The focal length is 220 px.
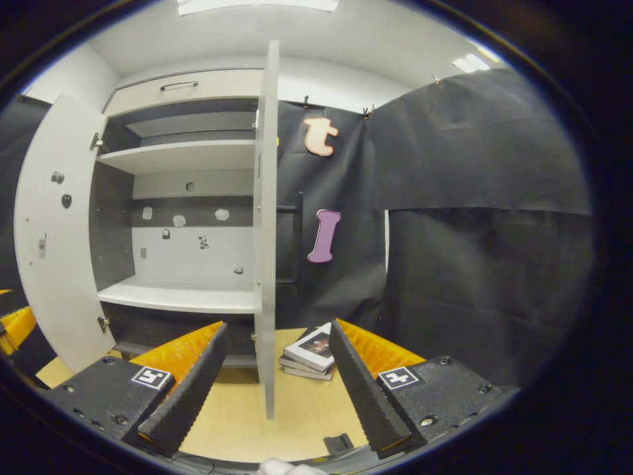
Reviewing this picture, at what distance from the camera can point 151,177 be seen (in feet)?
1.81

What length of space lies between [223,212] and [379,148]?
884 millimetres

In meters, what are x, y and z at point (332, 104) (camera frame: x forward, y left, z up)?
(1.042, -0.144, 0.907)

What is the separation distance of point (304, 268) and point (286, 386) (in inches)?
25.33

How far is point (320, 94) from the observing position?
3.334ft

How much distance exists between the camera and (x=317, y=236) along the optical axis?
3.443 ft

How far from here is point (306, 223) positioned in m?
1.02

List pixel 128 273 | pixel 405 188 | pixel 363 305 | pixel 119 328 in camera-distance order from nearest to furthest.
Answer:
pixel 119 328 < pixel 128 273 < pixel 405 188 < pixel 363 305

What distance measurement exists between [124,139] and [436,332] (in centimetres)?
149.8

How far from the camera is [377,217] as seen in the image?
1.14m

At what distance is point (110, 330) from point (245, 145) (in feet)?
2.35

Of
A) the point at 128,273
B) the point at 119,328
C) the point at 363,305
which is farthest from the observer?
the point at 363,305

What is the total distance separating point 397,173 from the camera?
3.079ft

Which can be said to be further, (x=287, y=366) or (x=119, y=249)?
(x=287, y=366)

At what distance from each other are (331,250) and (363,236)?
0.650 feet

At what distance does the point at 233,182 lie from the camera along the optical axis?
2.161 feet

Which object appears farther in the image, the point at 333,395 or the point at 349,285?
the point at 349,285

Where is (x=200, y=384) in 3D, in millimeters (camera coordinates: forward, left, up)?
(68, 53, -84)

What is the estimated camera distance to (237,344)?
57.1 centimetres

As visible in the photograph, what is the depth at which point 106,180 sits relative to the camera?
35.3 cm

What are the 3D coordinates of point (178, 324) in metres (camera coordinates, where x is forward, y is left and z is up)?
(0.588, 0.490, -0.367)

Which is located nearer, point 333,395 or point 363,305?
point 333,395

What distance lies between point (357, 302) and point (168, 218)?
1.06m
